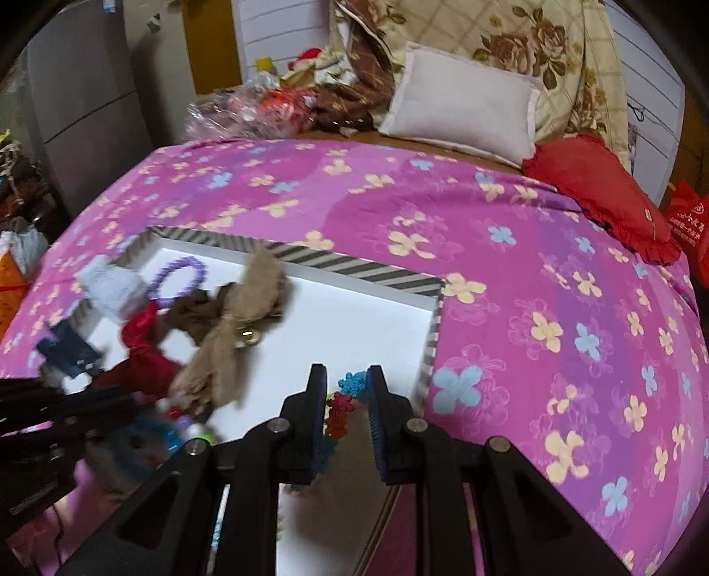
Query: How far is point x=527, y=310 from me, looking through this camera? Tell me briefly.
Result: 0.199 m from the camera.
Query: What's the difference between how far point x=173, y=294 is and how far point x=496, y=425 is from the camera? Answer in a sentence.
Result: Depth difference is 0.086 m.
Query: Estimate depth: point x=280, y=155. Tell me briefly.
Result: Estimated at 0.452 m.
